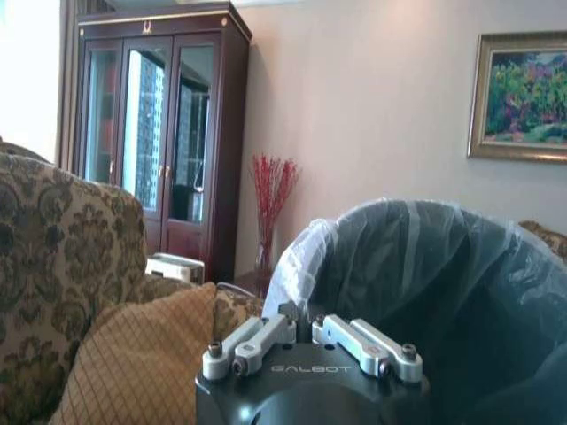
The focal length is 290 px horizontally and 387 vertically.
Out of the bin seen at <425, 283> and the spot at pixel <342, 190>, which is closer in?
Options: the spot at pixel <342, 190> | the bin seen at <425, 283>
the bin seen at <425, 283>

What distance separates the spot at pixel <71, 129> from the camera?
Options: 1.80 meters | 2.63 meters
2.63 meters

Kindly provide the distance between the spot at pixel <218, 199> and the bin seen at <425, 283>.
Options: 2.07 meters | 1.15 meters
2.07 meters

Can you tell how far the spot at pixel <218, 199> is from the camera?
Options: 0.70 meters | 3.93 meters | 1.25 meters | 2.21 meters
2.21 meters

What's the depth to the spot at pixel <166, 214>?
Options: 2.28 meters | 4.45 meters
2.28 meters

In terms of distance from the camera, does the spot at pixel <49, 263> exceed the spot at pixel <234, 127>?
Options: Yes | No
No

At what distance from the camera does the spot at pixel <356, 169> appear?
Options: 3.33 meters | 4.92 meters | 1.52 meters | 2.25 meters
2.25 meters

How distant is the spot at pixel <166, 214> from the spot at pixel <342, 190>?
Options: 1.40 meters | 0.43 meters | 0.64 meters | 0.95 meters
1.40 meters

